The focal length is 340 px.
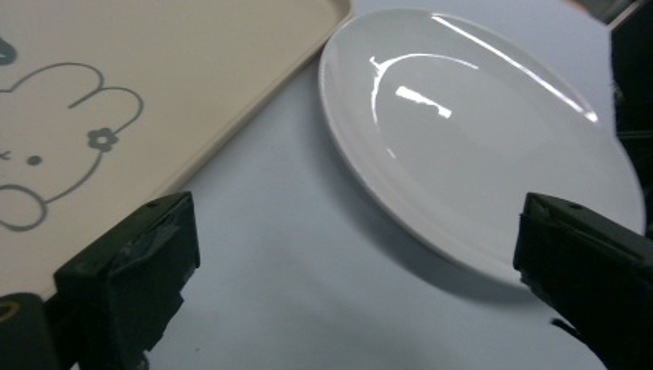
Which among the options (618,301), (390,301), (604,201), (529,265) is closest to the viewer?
(618,301)

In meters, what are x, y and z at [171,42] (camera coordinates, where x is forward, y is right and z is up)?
(0.180, -0.083, 0.077)

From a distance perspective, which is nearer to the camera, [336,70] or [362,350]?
[362,350]

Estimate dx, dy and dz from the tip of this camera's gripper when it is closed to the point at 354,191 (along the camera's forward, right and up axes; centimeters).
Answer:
(5.3, 0.5, 0.3)

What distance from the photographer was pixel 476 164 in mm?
197

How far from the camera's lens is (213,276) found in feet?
0.416

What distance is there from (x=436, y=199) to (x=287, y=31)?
0.453ft

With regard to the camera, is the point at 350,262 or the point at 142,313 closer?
the point at 142,313

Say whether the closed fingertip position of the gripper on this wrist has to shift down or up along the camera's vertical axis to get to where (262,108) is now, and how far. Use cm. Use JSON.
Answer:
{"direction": "up", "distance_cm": 4.6}

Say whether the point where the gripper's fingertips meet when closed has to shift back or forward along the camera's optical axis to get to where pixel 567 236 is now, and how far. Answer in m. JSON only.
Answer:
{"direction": "back", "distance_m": 0.040}

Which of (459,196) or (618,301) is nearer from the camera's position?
(618,301)

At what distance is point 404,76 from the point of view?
215 mm

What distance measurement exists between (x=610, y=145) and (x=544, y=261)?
206 mm

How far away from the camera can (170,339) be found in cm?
11.2

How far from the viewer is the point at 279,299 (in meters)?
0.129

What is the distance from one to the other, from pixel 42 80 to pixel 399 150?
0.172 m

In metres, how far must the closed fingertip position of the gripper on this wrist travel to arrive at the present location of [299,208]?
0.045

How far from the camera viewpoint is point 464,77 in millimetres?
235

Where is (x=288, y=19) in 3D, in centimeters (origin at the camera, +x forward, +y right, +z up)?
(21.9, -2.4, 10.8)

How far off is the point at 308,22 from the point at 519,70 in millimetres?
161

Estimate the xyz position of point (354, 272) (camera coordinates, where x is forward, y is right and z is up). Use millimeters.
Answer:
(144, 13, -38)

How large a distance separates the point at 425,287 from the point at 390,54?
0.486 ft

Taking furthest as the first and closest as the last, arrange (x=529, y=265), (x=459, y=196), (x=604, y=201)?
1. (x=604, y=201)
2. (x=459, y=196)
3. (x=529, y=265)

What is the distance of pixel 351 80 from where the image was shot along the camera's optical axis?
193mm

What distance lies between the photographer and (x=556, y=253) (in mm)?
76

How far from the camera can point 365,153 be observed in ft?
0.559

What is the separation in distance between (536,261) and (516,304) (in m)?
0.093
